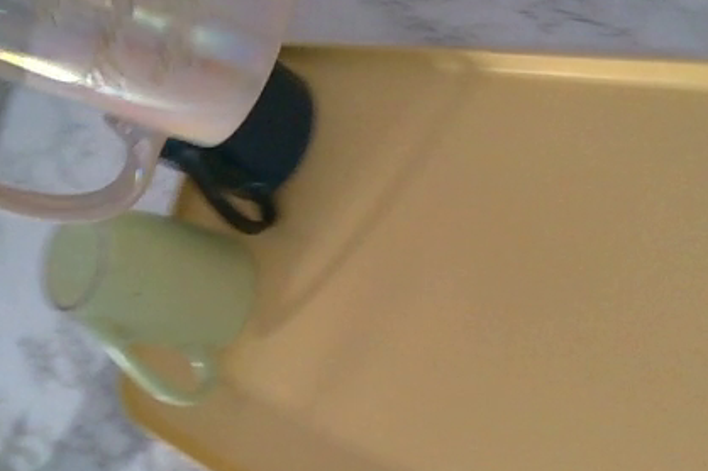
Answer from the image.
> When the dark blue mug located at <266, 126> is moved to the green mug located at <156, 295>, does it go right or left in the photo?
left
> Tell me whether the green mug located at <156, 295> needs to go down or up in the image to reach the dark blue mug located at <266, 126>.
up
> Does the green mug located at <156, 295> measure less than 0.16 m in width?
yes
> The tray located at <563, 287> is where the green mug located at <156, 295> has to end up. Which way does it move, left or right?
right
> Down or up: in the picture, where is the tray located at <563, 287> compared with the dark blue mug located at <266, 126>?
down
